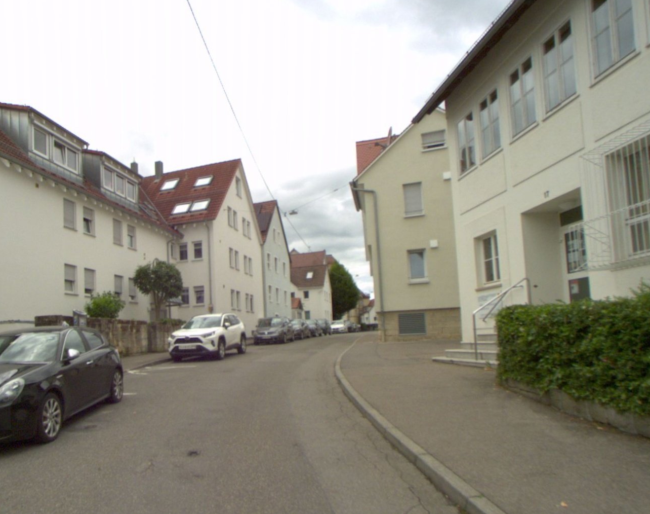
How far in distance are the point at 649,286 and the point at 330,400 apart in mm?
5371

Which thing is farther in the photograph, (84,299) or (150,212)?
(150,212)

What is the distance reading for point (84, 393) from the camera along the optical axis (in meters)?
5.87

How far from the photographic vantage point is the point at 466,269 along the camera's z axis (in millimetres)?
14706

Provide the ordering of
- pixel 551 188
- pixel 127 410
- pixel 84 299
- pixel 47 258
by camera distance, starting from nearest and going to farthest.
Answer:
pixel 127 410 → pixel 551 188 → pixel 47 258 → pixel 84 299

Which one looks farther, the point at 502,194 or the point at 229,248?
the point at 229,248

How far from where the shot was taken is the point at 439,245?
21557 mm

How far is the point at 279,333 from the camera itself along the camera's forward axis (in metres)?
25.2

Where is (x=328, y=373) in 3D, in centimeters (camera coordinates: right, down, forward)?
(1, 307, 1238)

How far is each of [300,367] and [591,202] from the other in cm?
767

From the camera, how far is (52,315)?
15599 millimetres

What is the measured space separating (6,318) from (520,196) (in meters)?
15.3

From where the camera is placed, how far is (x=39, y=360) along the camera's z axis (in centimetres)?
698

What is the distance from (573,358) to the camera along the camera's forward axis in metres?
6.30

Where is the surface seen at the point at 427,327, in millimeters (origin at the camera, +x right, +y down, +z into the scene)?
(4020, 3060, 21223)

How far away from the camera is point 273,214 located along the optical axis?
41.7m

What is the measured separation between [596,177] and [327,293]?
5164cm

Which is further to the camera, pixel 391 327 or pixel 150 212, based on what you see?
pixel 150 212

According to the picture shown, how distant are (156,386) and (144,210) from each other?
56.1ft

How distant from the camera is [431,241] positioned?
71.1 ft

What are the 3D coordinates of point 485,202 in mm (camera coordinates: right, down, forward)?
(3872, -1328, 13760)

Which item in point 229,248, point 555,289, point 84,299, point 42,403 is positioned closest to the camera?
point 42,403

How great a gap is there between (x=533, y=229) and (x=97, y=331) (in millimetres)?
12902
